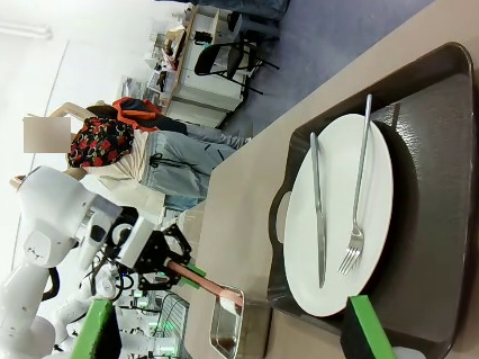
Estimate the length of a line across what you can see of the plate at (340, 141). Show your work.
Actual size ≈ 25.2 cm
Edges: (322, 315), (355, 115)
Size in the image = √((355 - 322)² + (315 - 115)²) = 203 px
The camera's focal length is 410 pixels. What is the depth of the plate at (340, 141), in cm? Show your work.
Depth = focal length × actual size / size in the image = 410 × 25.2 / 203 = 50.9 cm
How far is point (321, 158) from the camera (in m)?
0.571
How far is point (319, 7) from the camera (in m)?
2.649
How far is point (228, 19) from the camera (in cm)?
340.8
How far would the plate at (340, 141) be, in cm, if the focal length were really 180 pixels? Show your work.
Depth = focal length × actual size / size in the image = 180 × 25.2 / 203 = 22.3 cm
